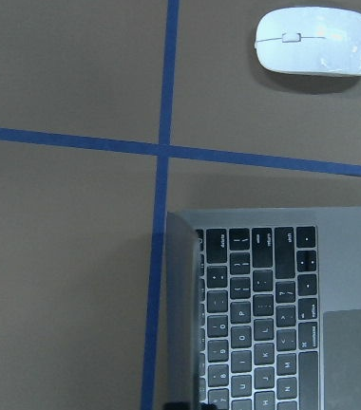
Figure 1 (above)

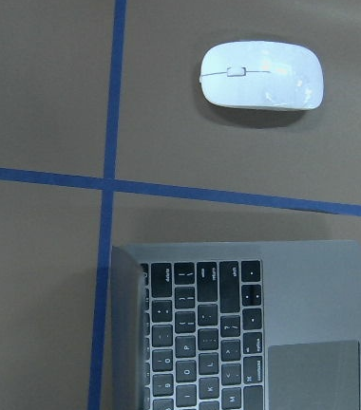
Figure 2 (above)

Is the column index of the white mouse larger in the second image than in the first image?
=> no
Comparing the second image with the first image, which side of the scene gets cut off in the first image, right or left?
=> right
